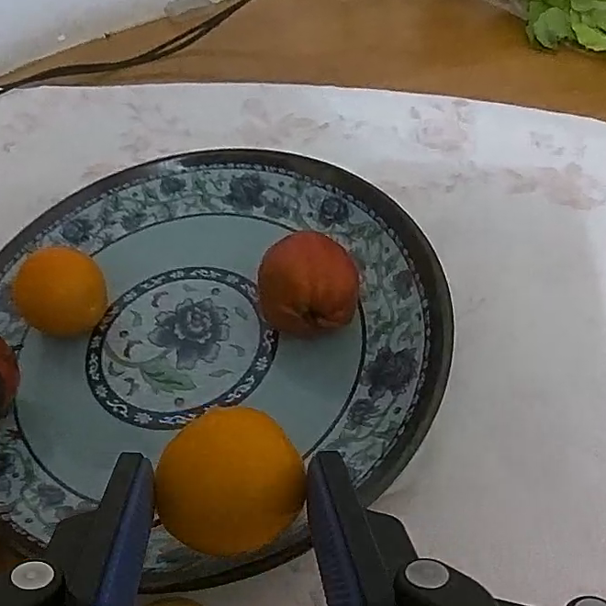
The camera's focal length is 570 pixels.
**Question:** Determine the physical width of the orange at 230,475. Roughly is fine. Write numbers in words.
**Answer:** Three centimetres

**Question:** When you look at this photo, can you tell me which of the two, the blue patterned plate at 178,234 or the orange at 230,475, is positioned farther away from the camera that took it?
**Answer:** The blue patterned plate

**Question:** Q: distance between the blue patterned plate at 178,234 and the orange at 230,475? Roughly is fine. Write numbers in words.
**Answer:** Thirteen centimetres

